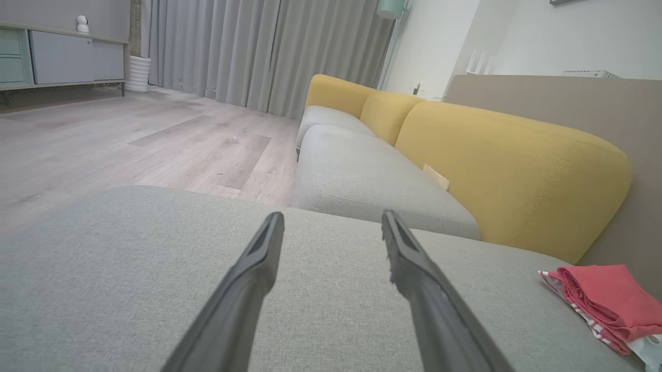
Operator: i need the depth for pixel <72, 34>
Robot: Along the camera's viewing axis, pixel <72, 34> is 1644 millimeters out.
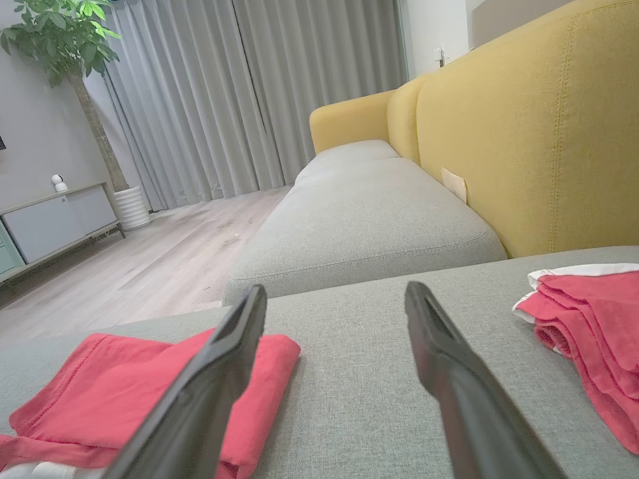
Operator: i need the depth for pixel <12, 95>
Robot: Along the camera's viewing axis, pixel <12, 95> is 2677 millimeters out.
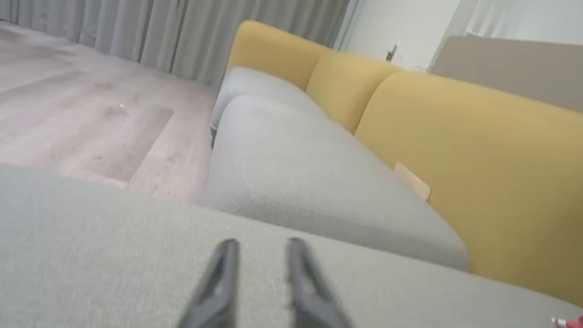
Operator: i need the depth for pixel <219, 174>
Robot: Along the camera's viewing axis, pixel <219, 174> is 872 millimeters out.
